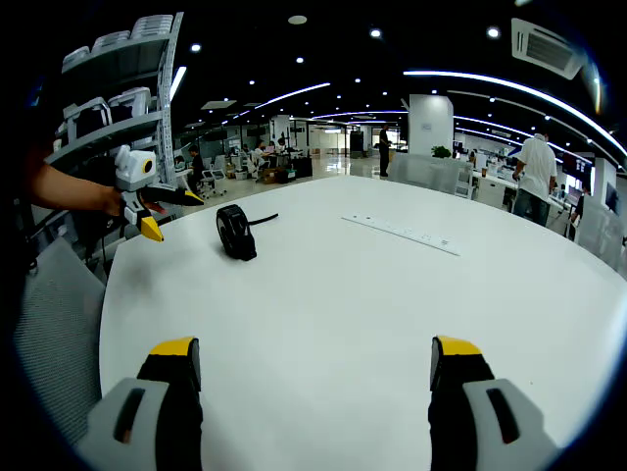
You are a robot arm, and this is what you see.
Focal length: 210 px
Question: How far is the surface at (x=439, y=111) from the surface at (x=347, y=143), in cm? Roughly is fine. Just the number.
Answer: 277

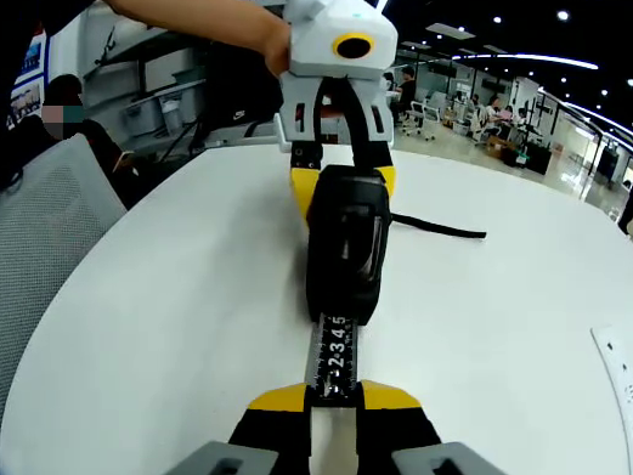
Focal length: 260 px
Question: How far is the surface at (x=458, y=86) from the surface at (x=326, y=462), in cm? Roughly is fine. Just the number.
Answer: 626

